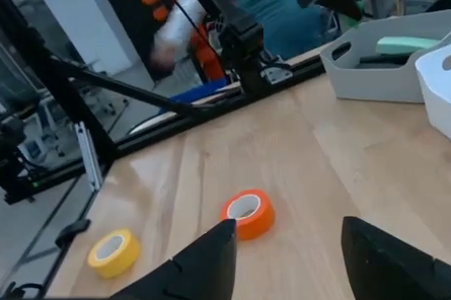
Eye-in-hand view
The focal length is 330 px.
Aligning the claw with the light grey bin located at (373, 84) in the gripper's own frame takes one hundred sixty-five millimetres to the right and eight millimetres up.
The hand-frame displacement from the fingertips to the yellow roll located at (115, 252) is one hundred eighty-eight millimetres to the left, one hundred eighty-one millimetres down and two hundred fifty-one millimetres forward.
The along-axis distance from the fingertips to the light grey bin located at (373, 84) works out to four hundred eight millimetres.
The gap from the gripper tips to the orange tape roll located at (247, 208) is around two hundred ninety millimetres.
